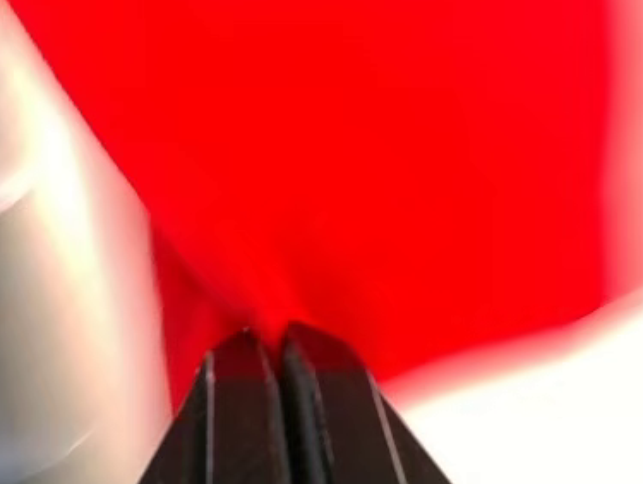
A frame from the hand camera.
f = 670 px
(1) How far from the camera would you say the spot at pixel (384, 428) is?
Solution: 6.9 cm
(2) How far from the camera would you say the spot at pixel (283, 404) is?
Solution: 7.5 cm
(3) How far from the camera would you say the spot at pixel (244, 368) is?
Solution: 7.5 cm
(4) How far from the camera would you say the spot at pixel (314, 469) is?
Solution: 6.4 cm
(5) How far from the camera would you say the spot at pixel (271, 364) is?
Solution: 8.2 cm
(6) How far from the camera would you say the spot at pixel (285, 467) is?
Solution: 6.3 cm
